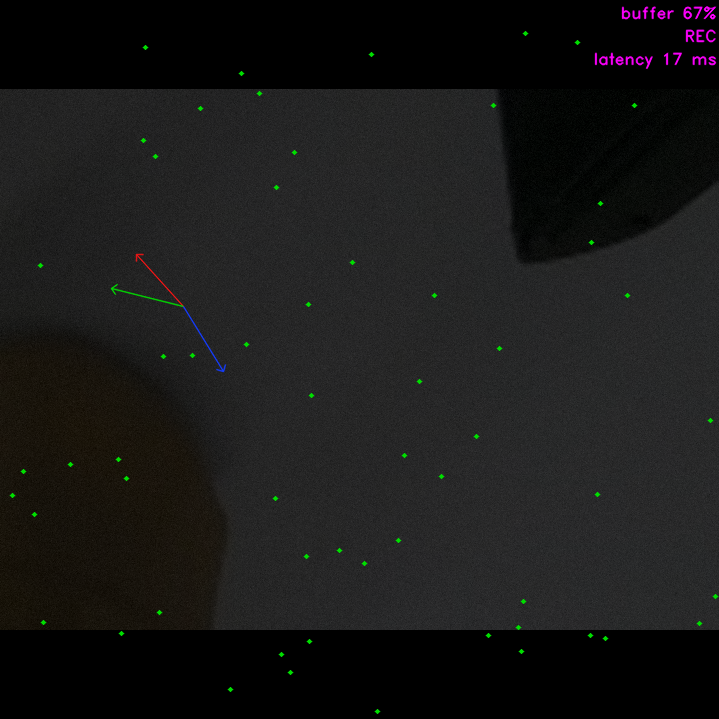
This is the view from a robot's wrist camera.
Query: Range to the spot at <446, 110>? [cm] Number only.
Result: 19.0
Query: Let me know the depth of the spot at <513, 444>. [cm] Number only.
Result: 23.9
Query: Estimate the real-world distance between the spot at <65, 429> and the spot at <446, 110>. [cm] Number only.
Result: 8.8
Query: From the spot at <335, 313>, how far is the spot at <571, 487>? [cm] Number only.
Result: 7.4
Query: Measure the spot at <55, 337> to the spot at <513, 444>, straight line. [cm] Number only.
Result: 10.1
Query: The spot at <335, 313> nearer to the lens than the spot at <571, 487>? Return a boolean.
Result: True
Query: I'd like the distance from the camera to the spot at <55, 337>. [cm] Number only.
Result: 20.2
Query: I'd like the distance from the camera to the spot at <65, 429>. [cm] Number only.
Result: 17.8
